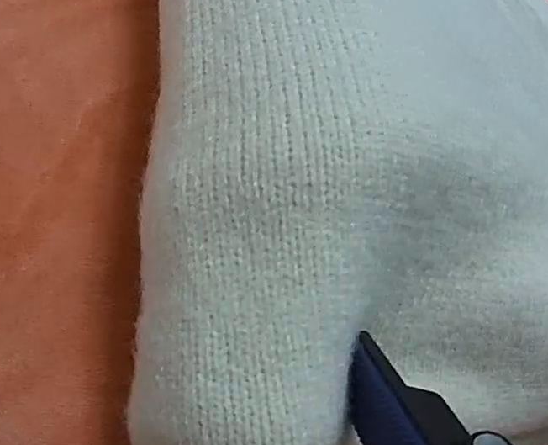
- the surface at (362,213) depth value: 0.12 meters
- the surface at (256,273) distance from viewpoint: 0.11 meters
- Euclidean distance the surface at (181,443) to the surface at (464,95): 0.12 meters
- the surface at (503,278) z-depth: 0.14 meters
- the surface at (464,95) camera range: 0.14 meters
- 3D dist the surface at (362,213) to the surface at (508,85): 0.10 meters
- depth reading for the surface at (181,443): 0.10 meters
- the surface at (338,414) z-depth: 0.11 meters
